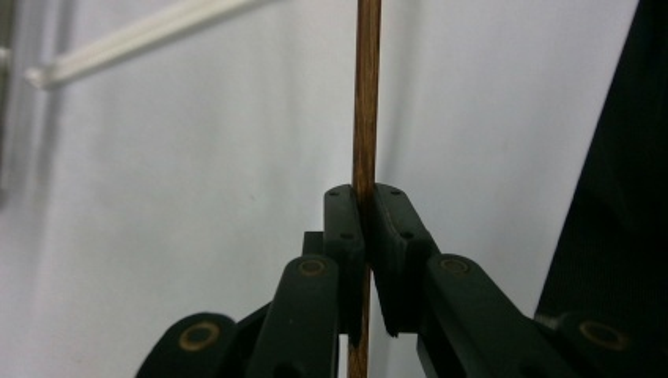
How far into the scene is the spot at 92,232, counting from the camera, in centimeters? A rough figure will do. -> roughly 16 cm
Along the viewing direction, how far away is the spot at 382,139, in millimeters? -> roughly 150 mm
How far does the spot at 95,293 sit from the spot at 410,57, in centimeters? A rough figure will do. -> roughly 18 cm
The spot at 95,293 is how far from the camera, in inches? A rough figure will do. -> roughly 6 in
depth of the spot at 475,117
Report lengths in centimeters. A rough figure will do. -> roughly 15 cm
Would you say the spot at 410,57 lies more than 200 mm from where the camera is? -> no
